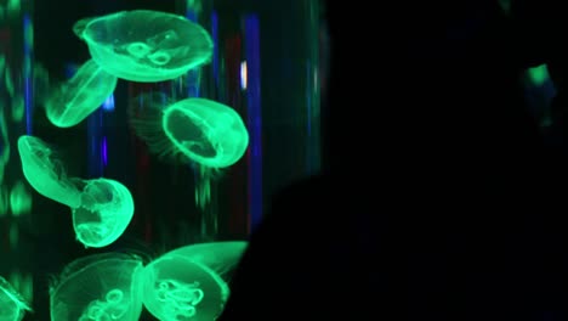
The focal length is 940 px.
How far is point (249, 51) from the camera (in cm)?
124.9
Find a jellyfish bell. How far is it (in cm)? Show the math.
Position in the image: (146, 44)
Opposite edges: (75, 33), (211, 50)
Span in pixels = √((211 - 75)² + (50 - 33)²) = 137 px
Real span ≈ 19.0 cm
Depth = focal length · real span / span in pixels = 940 · 19.0 / 137 = 130.4 cm
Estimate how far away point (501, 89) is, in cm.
75.5
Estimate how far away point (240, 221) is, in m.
1.238
